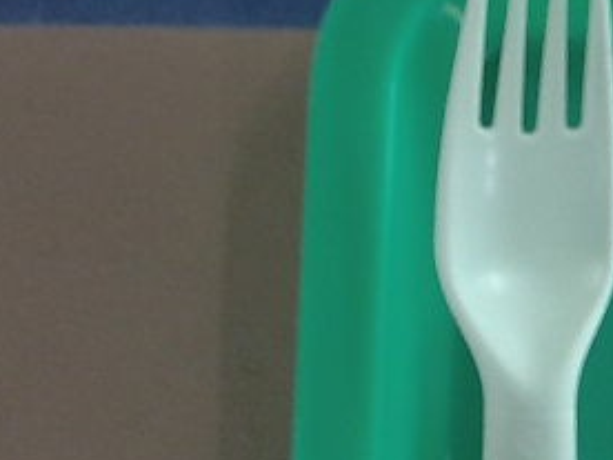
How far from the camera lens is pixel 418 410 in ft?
0.611

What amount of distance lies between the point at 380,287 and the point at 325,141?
2.7cm

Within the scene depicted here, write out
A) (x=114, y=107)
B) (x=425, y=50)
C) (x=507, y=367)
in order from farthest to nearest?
(x=114, y=107)
(x=425, y=50)
(x=507, y=367)

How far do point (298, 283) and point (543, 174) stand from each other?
0.200 feet

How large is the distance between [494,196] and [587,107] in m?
0.020

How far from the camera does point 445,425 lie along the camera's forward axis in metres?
0.187

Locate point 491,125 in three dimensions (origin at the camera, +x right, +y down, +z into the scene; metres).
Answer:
(0.027, -0.015, 0.150)

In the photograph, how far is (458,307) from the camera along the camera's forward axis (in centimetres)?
14.4

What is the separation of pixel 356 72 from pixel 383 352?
0.157 ft

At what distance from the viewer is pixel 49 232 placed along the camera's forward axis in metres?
0.200

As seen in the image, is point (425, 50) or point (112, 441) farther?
point (112, 441)

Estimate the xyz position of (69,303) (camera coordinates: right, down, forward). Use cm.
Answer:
(-4.4, 1.4, 20.1)

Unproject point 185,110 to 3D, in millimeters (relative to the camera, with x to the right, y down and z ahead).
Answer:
(-22, -22, 194)

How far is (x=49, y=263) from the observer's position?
0.660 feet

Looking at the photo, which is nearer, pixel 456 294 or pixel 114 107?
pixel 456 294

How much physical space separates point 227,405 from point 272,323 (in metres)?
0.018

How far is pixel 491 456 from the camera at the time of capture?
5.70 inches

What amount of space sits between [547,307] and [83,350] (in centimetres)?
9.6

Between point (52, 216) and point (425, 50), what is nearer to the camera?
point (425, 50)

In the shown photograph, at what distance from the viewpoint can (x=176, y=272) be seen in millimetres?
197

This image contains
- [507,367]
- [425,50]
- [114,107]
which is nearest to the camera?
[507,367]

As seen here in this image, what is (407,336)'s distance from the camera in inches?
7.21

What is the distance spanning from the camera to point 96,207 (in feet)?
0.651
